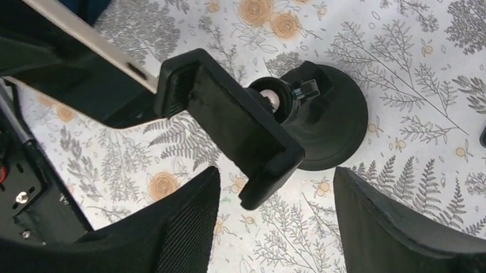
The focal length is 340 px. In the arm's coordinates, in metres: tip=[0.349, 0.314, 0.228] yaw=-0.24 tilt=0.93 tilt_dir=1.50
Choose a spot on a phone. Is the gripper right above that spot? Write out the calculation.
Phone: at (13, 36)
Going straight down, the gripper lands at: (277, 173)
Error right in the image ≈ -0.144 m
Error up in the image ≈ 0.072 m
Image right, in the arm's axes = (cos(yaw), sin(yaw)) = (cos(-0.24), sin(-0.24)) = (0.971, -0.238)
Image up, in the arm's axes = (-sin(yaw), cos(yaw)) = (0.238, 0.971)
Move = error right × image right + error up × image up = -0.144 × (0.971, -0.238) + 0.072 × (0.238, 0.971) = (-0.123, 0.104) m
Target = tip + move = (0.349, 0.314) + (-0.123, 0.104) = (0.226, 0.418) m
Length of the move = √((-0.123)² + 0.104²) = 0.161 m
Lined up (within 0.02 m)? 0.161 ≥ 0.02, so no
